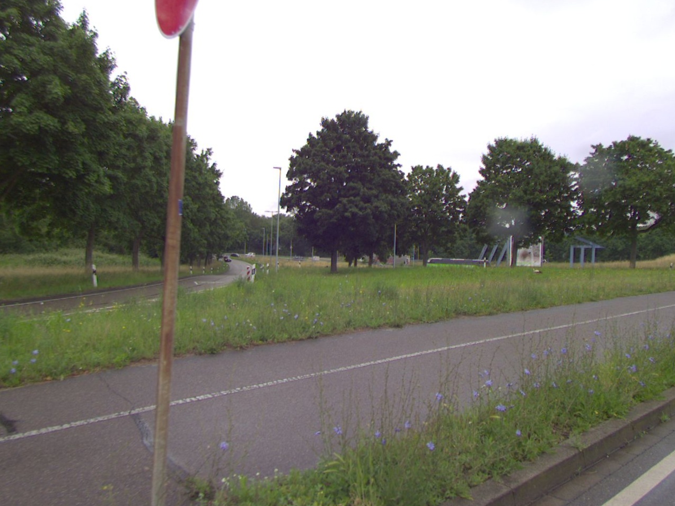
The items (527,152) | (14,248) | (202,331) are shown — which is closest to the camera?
(202,331)

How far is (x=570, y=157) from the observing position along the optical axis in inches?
2199

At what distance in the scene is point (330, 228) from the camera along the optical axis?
4635 centimetres

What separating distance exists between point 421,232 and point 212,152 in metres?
29.1

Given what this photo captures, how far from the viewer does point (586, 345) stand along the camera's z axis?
7.97 m

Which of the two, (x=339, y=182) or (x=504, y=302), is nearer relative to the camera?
(x=504, y=302)

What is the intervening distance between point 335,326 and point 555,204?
170 ft

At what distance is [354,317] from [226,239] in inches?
2829

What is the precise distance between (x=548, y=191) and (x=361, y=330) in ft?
164

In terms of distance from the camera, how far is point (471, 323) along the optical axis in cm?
928

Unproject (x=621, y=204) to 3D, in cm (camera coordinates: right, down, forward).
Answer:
(2586, -428, 4976)

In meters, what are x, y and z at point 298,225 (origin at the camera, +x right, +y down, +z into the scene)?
(-3.72, -2.41, 48.98)

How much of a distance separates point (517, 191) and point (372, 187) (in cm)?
1603

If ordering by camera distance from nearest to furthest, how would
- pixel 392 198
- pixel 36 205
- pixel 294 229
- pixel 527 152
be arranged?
1. pixel 36 205
2. pixel 392 198
3. pixel 294 229
4. pixel 527 152

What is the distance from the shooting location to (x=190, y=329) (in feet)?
22.7

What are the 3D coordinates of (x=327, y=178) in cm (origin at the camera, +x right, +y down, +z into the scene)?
(-90, -626, 4604)

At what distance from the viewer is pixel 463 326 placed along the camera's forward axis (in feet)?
29.6

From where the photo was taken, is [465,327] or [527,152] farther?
[527,152]

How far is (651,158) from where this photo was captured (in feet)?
165

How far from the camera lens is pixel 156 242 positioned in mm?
63782

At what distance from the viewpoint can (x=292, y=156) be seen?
160 ft

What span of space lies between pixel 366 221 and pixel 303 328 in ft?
123

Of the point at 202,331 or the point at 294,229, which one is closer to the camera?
the point at 202,331
